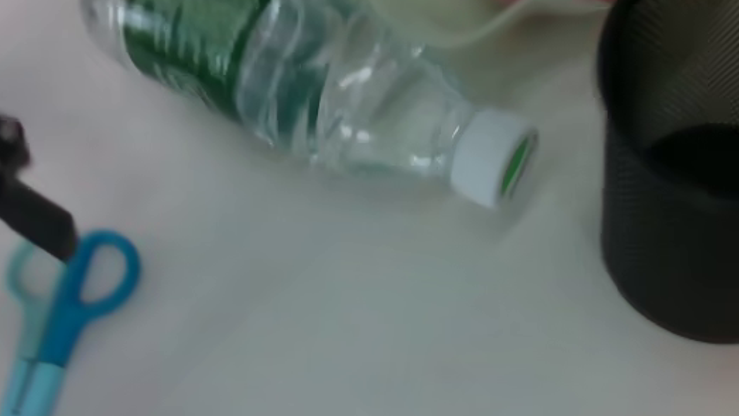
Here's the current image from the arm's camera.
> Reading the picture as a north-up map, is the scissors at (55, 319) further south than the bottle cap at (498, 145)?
Yes
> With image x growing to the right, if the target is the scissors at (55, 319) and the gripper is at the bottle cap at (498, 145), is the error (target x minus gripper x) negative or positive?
Negative
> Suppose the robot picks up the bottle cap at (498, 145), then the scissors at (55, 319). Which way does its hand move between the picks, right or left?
Left
